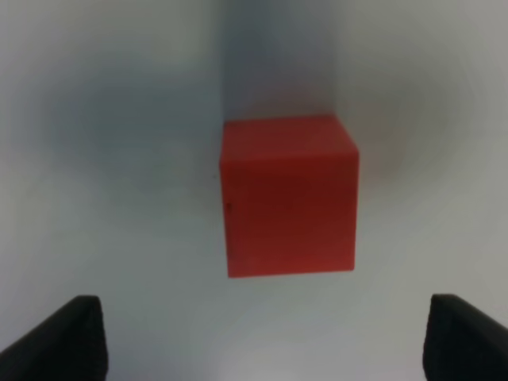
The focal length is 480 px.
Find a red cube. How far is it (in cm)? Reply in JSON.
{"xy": [290, 168], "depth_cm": 14.1}
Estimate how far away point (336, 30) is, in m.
0.168
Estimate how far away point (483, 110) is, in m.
0.183
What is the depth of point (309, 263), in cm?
15.4
